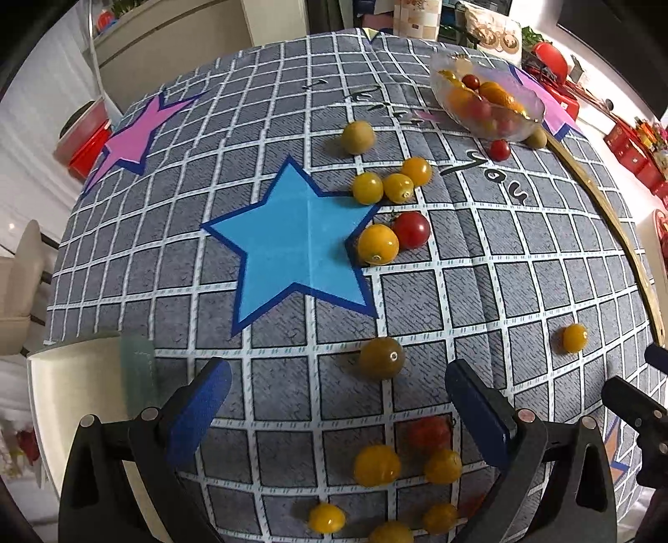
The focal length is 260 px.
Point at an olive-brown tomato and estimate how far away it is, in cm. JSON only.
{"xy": [381, 358], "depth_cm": 12.3}
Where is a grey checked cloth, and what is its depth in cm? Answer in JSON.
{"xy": [480, 293], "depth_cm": 14.5}
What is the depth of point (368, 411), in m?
0.13
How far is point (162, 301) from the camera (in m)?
0.15
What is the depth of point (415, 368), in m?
0.13
